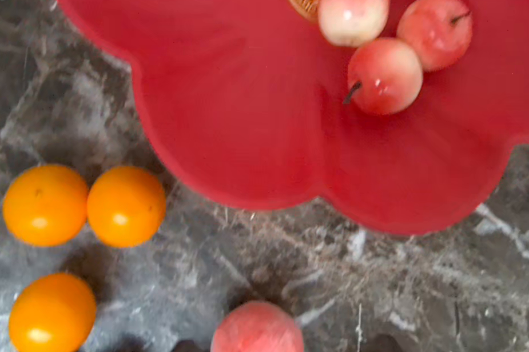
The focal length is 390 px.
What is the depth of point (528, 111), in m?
0.174
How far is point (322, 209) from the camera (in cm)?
20.5
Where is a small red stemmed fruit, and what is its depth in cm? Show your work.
Position in the image: (383, 67)
Edges: (347, 73), (422, 79)
Size in the image = √((422 − 347)² + (79 − 73)²) = 75 px
Physical size ≈ 3.5 cm
Distance from the camera = focal length × physical size ÷ size in the image = 390 × 3.5 ÷ 75 = 18.2 cm
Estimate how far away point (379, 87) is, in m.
0.181
